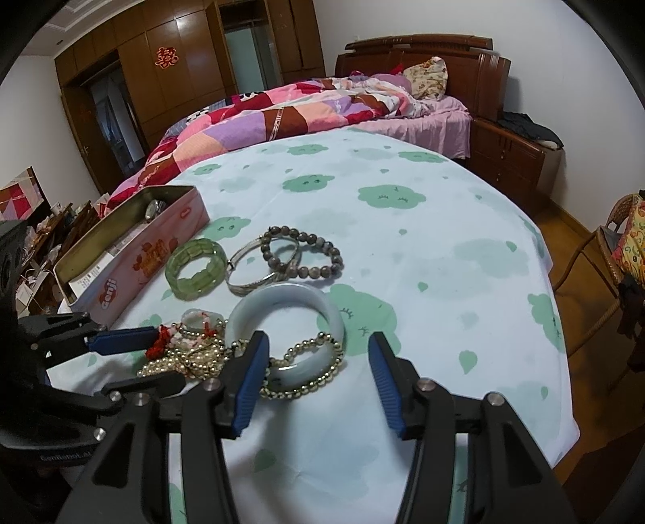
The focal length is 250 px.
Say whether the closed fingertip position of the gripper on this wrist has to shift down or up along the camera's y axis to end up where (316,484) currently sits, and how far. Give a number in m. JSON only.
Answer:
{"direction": "down", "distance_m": 0.063}

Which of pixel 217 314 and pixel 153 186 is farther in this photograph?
pixel 153 186

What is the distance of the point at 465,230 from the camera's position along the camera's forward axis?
185 millimetres

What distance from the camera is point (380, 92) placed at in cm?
107.9

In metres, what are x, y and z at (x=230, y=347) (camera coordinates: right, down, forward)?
(-0.052, 0.044, 0.142)

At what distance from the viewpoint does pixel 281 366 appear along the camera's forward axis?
0.134 metres

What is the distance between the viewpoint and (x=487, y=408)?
0.189 feet

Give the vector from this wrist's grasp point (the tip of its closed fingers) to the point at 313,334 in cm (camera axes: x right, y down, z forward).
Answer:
(-0.2, 0.1, 2.4)

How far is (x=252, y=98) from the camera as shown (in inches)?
41.86

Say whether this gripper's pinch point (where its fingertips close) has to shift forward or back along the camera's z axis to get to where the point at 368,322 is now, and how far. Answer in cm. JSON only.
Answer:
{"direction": "forward", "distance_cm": 2.1}

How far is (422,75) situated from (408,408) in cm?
189.5

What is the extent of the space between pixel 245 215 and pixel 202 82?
3.349 m

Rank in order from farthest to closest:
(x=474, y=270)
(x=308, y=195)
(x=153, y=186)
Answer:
(x=153, y=186)
(x=308, y=195)
(x=474, y=270)

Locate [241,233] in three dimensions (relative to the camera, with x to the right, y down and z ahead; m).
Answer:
(-0.076, -0.043, 0.246)

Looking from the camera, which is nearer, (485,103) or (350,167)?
(350,167)

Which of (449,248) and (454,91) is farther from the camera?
(454,91)

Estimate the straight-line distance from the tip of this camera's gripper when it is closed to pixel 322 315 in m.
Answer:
0.035

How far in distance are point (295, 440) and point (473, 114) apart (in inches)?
70.10

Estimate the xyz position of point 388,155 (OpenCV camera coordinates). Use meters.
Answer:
(0.104, -0.171, 0.312)

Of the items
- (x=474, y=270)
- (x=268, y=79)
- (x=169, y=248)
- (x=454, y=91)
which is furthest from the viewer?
(x=268, y=79)

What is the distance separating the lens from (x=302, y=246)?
21.2 centimetres

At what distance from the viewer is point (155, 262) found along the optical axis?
0.732ft

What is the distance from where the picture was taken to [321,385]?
0.413 ft

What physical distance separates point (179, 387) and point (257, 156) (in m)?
0.384

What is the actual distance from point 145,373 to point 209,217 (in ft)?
0.662

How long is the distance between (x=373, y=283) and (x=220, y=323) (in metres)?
0.112

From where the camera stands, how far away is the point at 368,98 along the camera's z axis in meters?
1.045
